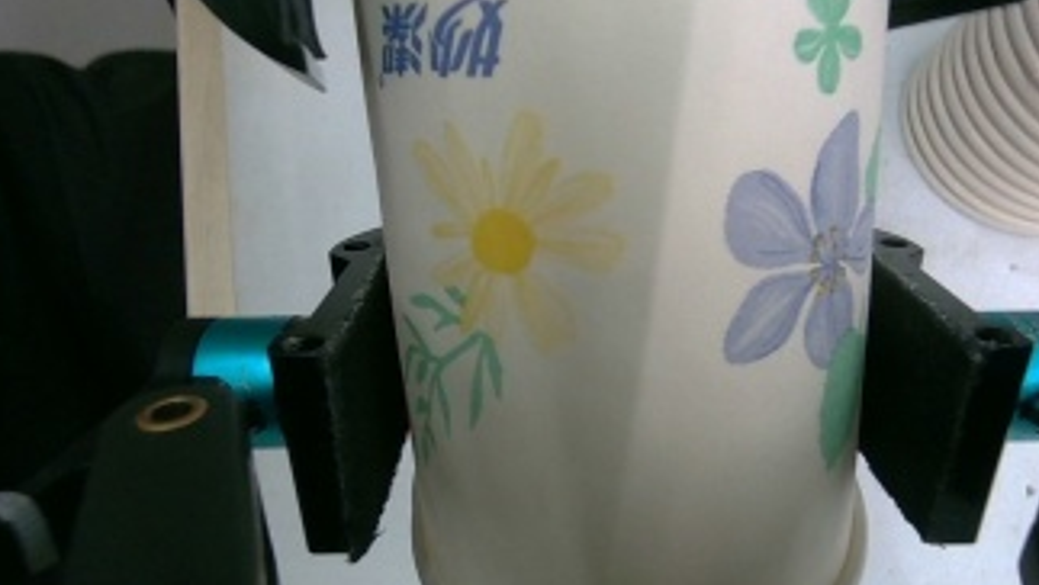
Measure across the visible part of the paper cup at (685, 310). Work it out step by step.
Real size: about 5.6 cm
Opposite edges: (394, 310), (866, 310)
Size in pixels = 866 - 394 = 472 px
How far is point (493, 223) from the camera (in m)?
0.071
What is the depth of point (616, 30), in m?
0.063
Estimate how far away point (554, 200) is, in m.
0.068
